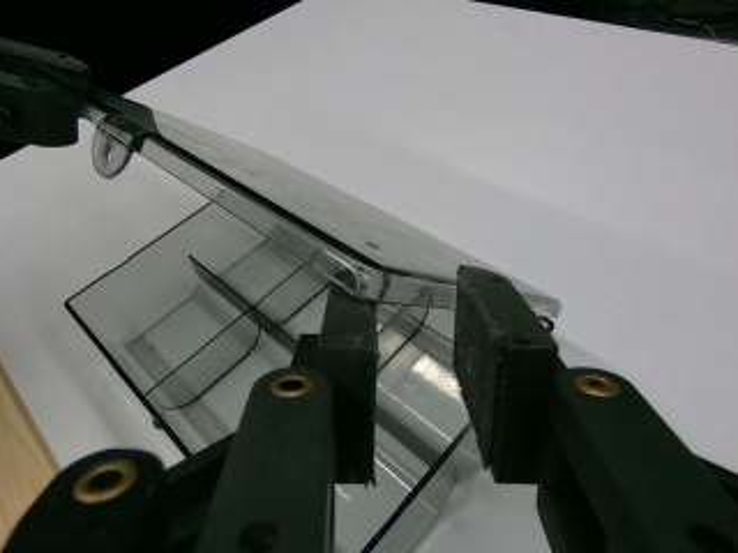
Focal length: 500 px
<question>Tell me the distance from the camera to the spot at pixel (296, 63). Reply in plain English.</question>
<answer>Depth: 46.9 centimetres.</answer>
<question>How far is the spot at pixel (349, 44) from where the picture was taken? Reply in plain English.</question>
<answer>Somewhere near 47.8 centimetres.</answer>
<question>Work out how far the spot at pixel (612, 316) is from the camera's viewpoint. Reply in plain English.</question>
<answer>23.4 centimetres, roughly.</answer>
